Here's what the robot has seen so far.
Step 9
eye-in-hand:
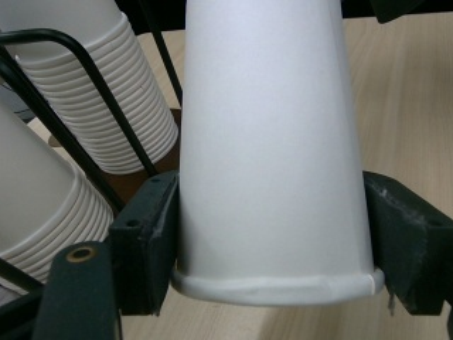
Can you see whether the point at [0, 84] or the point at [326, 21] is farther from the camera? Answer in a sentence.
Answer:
Between the point at [0, 84] and the point at [326, 21], the object deeper in the scene is the point at [0, 84].
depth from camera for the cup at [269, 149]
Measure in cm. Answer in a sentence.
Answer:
The camera is separated from the cup at [269, 149] by 6.7 cm.
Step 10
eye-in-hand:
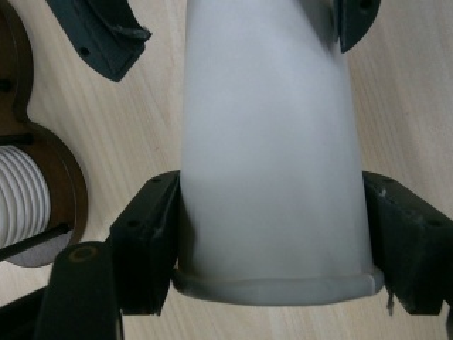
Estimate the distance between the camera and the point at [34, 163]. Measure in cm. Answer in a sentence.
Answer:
Along the camera's viewing axis, the point at [34, 163] is 21.1 cm out.
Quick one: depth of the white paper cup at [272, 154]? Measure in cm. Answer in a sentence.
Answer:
The camera's distance to the white paper cup at [272, 154] comes out to 6.4 cm.
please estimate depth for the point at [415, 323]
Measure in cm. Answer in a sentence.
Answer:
Seen from the camera, the point at [415, 323] lies at a depth of 16.2 cm.
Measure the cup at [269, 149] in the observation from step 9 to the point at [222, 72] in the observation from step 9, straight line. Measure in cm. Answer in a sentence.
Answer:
In the real scene, the cup at [269, 149] in the observation from step 9 and the point at [222, 72] in the observation from step 9 are separated by 2.2 cm, point to point.
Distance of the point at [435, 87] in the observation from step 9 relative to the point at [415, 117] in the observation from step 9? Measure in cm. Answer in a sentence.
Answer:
Going straight from the point at [415, 117] in the observation from step 9 to the point at [435, 87] in the observation from step 9 covers 4.4 cm.
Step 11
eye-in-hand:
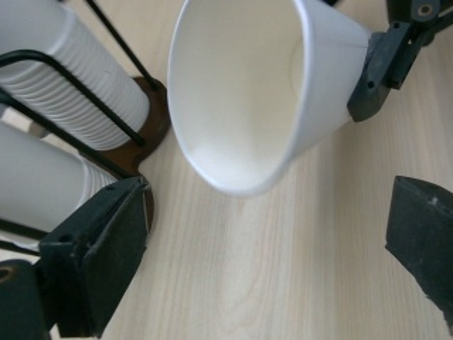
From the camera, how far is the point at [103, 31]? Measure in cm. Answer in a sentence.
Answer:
Relative to the camera, the point at [103, 31] sits at a depth of 41.3 cm.
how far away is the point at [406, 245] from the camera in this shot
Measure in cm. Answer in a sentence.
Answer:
From where the picture was taken, the point at [406, 245] is about 7.4 cm away.
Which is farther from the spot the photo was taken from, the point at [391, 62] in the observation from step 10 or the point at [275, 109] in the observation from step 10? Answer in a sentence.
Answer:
Of the point at [391, 62] in the observation from step 10 and the point at [275, 109] in the observation from step 10, the more distant from the viewpoint is the point at [391, 62] in the observation from step 10.
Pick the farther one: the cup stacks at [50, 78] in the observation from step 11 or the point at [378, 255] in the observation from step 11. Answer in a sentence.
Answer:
Of the cup stacks at [50, 78] in the observation from step 11 and the point at [378, 255] in the observation from step 11, the one with the larger depth is the cup stacks at [50, 78] in the observation from step 11.
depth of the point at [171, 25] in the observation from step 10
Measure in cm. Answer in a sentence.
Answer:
Seen from the camera, the point at [171, 25] in the observation from step 10 lies at a depth of 17.9 cm.
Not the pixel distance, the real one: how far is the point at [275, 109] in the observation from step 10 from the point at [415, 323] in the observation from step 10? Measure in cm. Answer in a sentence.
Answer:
The point at [275, 109] in the observation from step 10 and the point at [415, 323] in the observation from step 10 are 16.6 cm apart.
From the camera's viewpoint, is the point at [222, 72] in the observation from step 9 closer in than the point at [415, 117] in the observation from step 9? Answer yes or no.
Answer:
Yes.
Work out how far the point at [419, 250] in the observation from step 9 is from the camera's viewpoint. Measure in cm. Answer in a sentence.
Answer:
The range from the camera to the point at [419, 250] in the observation from step 9 is 6.1 cm.
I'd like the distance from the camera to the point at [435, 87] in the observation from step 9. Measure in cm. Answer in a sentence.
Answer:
Relative to the camera, the point at [435, 87] in the observation from step 9 sits at a depth of 24.9 cm.
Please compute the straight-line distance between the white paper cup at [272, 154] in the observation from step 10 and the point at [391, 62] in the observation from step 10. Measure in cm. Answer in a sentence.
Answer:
The straight-line distance between the white paper cup at [272, 154] in the observation from step 10 and the point at [391, 62] in the observation from step 10 is 12.0 cm.
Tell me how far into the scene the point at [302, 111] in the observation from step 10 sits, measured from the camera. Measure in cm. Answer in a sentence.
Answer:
The point at [302, 111] in the observation from step 10 has a depth from the camera of 6.7 cm.
